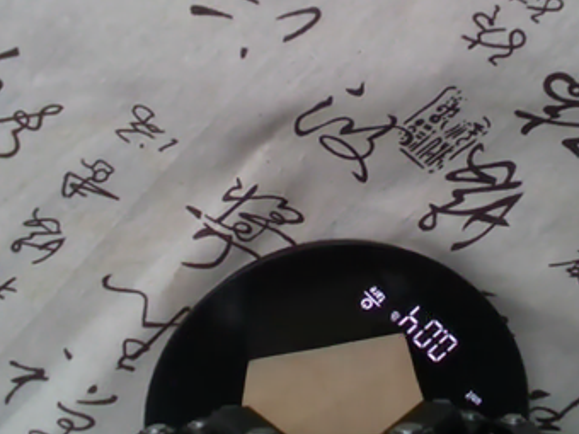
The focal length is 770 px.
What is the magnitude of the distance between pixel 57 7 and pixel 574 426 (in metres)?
0.259

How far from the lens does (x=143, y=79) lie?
0.895 feet

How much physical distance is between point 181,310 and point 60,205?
0.059m

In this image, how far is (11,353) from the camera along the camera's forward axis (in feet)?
1.000

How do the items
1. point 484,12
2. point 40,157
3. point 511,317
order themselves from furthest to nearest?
point 511,317 > point 40,157 > point 484,12

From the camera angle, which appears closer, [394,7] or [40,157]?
[394,7]

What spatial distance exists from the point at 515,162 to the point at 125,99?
14.6 cm

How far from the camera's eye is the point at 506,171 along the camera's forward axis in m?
0.290

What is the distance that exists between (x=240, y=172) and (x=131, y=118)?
0.141 ft

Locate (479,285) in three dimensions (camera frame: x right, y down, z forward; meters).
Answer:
(0.075, 0.027, 0.302)

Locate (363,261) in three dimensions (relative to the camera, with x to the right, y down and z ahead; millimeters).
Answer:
(27, 16, 278)

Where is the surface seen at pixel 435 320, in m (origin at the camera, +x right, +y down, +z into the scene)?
(0.054, 0.039, 0.285)

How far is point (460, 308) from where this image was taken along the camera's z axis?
0.933 ft

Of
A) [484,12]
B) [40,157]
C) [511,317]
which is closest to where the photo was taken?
[484,12]

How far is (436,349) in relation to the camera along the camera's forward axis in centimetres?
28.8

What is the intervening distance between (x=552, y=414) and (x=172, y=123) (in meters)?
0.195

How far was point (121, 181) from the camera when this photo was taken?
28.7 cm

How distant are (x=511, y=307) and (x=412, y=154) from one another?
0.077 metres

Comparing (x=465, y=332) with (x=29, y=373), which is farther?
(x=29, y=373)

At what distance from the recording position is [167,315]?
0.985ft

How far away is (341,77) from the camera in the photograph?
0.270 meters

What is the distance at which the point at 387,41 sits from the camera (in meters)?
0.266

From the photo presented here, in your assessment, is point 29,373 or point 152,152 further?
point 29,373
